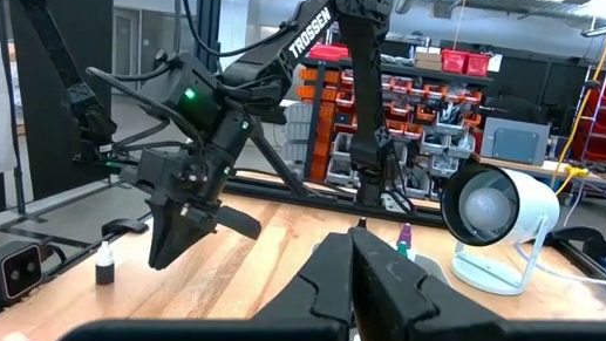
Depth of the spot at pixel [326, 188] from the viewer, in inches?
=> 33.3 inches
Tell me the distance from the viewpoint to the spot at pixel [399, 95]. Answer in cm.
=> 228.8 centimeters
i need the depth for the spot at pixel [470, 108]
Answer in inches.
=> 87.9 inches
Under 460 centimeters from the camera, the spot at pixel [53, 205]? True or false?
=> true
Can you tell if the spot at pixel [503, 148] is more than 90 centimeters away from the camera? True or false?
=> true
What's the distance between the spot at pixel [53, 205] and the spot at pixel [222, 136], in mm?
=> 2599 millimeters
